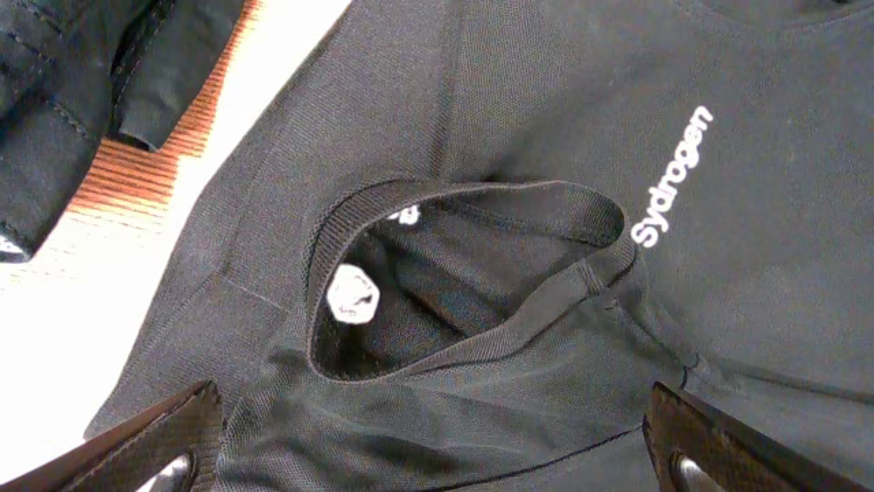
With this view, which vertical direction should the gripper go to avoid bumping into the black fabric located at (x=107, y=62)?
Down

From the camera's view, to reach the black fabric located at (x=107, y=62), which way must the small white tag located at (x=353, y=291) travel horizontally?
Left

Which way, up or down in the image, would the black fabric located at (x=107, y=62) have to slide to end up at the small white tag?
Down

